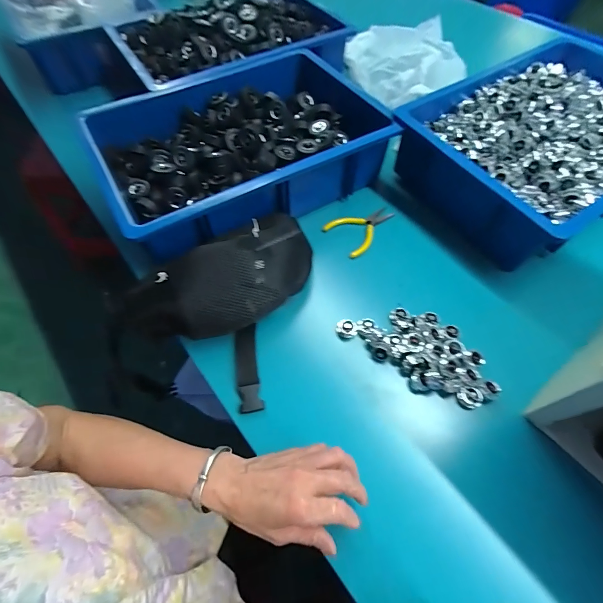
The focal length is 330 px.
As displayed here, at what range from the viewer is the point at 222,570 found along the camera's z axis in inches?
16.77

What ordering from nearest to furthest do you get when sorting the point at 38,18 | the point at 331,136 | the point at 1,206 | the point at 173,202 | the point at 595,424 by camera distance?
the point at 595,424
the point at 173,202
the point at 331,136
the point at 38,18
the point at 1,206

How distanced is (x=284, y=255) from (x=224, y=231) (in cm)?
10.0

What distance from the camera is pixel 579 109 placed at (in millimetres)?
511

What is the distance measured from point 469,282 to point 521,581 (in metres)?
0.397

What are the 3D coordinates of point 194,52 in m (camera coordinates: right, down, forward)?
(-0.194, -0.451, 0.597)

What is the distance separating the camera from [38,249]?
1.670 metres

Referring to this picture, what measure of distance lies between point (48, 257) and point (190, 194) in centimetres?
165.9

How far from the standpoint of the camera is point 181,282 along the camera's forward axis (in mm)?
397

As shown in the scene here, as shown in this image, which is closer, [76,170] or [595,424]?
[595,424]

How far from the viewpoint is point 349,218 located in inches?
21.70

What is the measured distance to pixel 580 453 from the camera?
0.366 meters

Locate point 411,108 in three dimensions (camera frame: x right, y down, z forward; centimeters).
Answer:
(17.3, -30.4, 51.9)

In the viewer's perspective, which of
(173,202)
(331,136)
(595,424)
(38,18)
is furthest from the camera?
(38,18)

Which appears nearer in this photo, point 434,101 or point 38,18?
point 434,101

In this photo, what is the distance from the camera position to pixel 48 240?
5.304 feet

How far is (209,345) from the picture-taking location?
424 millimetres

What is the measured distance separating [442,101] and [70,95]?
77.9 centimetres

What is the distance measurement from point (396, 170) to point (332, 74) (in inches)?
8.32

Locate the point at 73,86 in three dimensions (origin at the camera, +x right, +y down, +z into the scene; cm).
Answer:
(-50.2, -47.2, 72.3)

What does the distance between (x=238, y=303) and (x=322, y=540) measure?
26.0cm

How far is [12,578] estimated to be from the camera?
0.581ft

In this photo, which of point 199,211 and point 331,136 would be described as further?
point 331,136
